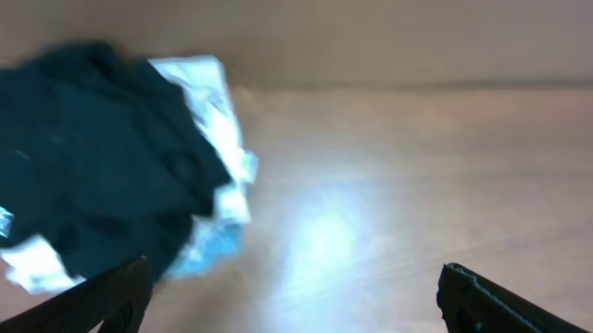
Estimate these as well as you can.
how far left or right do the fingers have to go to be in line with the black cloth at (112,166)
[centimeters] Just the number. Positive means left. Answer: 17.2
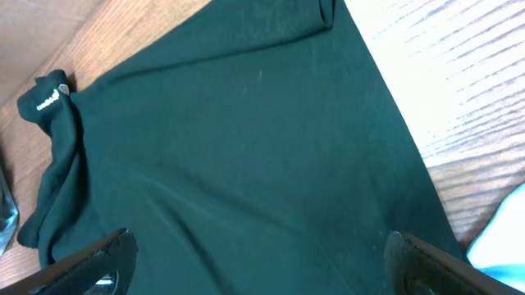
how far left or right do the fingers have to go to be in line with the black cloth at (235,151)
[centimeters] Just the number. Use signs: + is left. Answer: 2.8
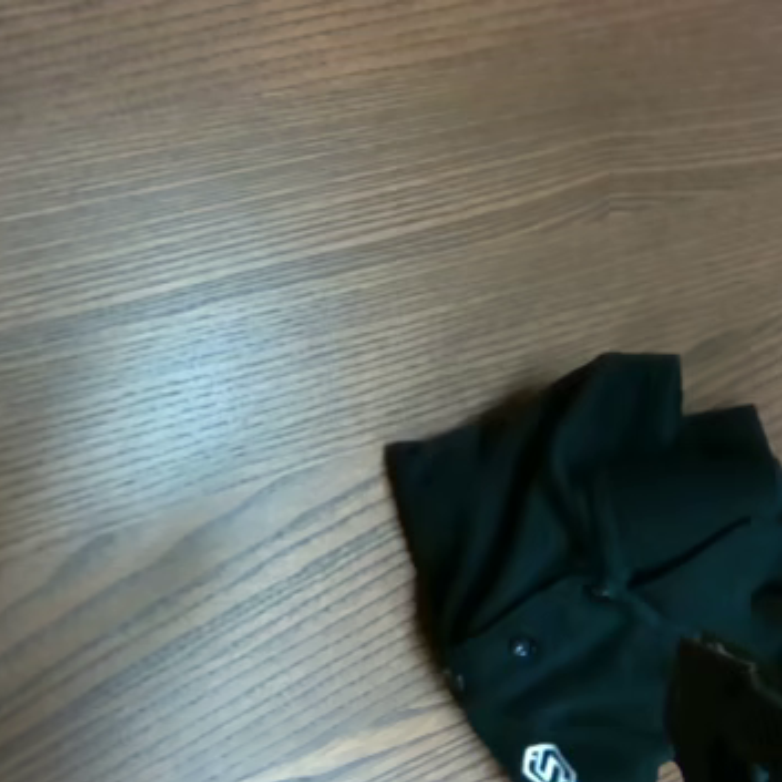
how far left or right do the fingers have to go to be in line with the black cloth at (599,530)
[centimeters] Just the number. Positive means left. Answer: -11.1
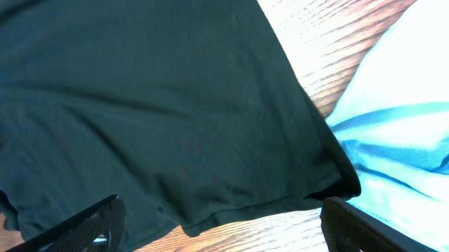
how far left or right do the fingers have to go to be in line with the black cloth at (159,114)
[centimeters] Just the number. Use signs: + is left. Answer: 7.6
